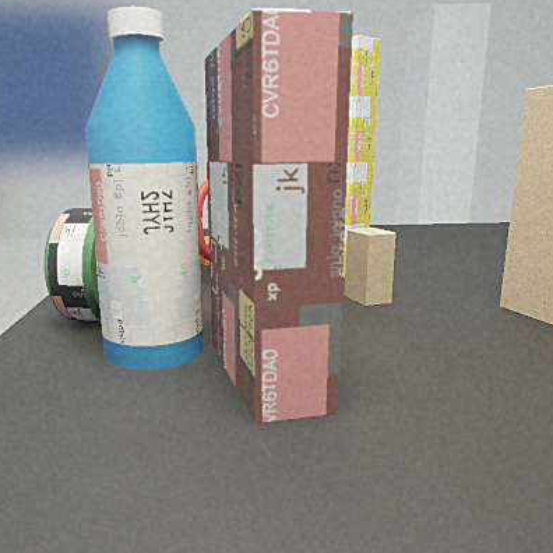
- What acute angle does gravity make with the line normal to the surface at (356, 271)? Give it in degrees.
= 90
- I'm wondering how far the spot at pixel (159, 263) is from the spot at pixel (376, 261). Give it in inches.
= 8
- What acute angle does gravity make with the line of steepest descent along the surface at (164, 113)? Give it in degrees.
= 26
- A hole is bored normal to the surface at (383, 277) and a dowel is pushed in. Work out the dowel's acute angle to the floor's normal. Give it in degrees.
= 90
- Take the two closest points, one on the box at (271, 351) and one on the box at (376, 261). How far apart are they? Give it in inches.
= 4
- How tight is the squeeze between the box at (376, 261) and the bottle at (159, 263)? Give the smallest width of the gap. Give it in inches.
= 6
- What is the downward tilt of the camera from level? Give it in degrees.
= 13
